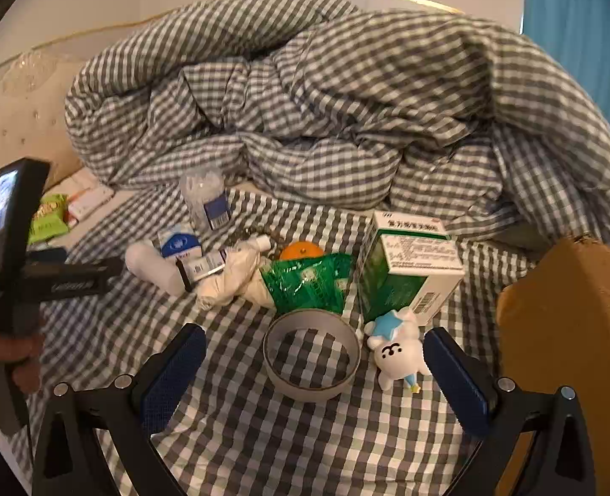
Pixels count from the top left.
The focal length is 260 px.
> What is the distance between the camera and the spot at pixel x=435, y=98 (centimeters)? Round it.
27 centimeters
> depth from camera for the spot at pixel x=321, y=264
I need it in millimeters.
254 millimeters
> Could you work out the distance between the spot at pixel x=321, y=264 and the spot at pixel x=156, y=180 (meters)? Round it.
0.38 meters
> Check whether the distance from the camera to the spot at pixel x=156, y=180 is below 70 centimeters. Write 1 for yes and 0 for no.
1
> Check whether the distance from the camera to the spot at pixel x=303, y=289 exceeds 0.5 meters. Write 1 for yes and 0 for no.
0
